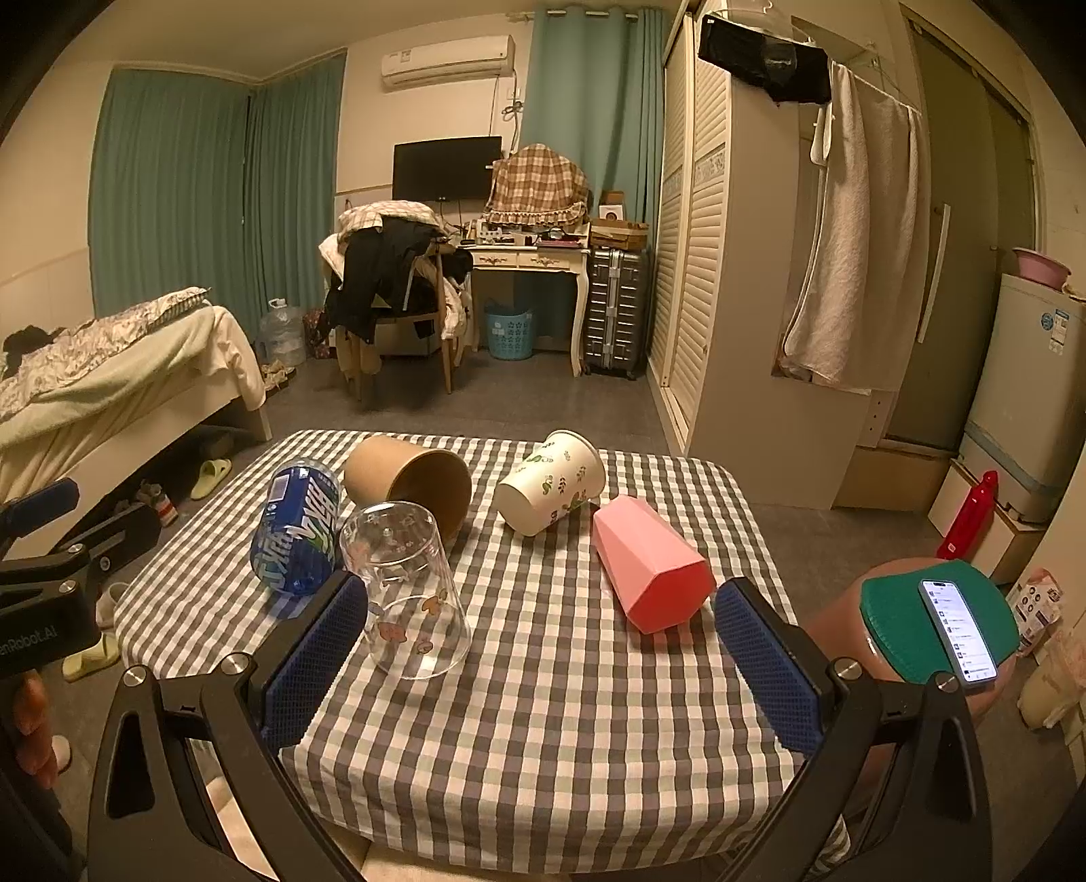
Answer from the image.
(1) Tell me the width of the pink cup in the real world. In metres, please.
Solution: The estimated width of the pink cup is 0.058 metres.
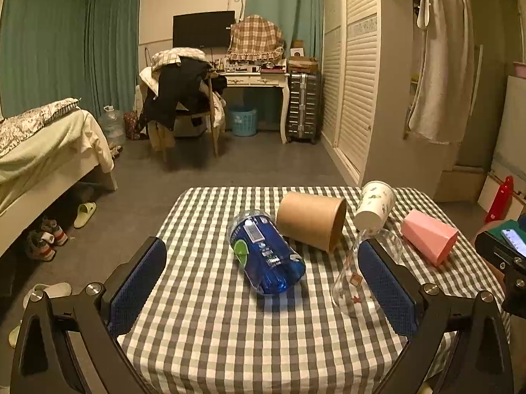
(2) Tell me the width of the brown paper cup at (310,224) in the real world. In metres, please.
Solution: The estimated width of the brown paper cup at (310,224) is 0.072 metres.
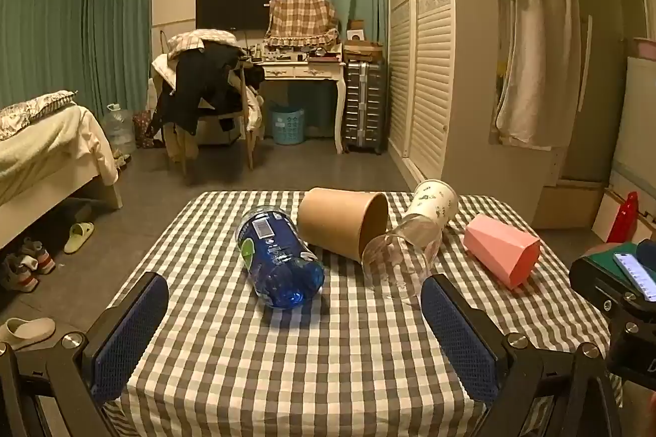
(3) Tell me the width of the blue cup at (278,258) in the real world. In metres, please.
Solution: The estimated width of the blue cup at (278,258) is 0.061 metres.
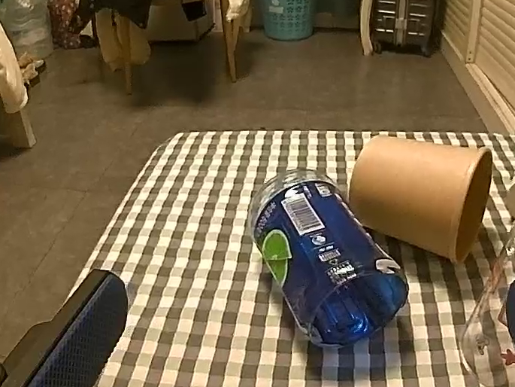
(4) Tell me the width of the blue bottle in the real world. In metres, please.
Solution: The estimated width of the blue bottle is 0.060 metres.
